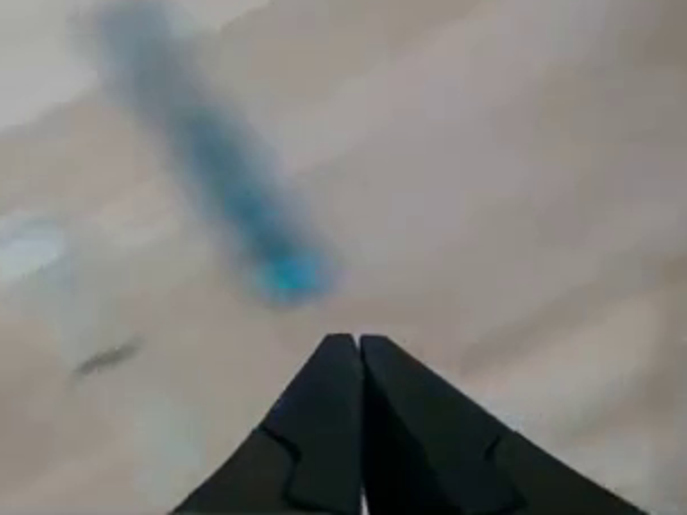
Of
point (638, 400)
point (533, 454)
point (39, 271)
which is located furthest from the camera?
point (638, 400)

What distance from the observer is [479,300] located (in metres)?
0.339

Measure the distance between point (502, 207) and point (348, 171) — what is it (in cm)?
7.2

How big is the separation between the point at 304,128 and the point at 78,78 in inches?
4.01

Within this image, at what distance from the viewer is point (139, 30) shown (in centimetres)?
31.3

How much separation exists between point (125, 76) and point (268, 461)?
279 mm

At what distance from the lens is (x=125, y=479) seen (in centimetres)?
32.2

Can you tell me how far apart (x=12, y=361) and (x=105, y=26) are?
153 millimetres

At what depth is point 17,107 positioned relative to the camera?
0.308 m

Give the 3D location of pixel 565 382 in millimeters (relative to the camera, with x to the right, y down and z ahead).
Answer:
(101, 57, 347)

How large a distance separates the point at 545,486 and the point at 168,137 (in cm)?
27.8

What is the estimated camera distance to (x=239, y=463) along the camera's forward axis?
68 millimetres

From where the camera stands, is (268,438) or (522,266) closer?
(268,438)

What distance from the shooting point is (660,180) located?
0.348m

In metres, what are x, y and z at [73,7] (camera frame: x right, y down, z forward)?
(-0.118, -0.109, 0.309)

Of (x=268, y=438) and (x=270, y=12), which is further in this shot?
(x=270, y=12)

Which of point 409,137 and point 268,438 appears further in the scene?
point 409,137

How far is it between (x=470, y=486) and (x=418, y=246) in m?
0.271

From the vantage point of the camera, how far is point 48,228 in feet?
1.024

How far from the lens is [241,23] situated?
319mm

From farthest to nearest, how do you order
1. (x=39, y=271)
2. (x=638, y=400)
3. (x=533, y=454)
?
(x=638, y=400), (x=39, y=271), (x=533, y=454)

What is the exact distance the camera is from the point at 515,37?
1.100 ft

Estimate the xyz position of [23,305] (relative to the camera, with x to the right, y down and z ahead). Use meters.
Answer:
(-0.141, 0.021, 0.312)
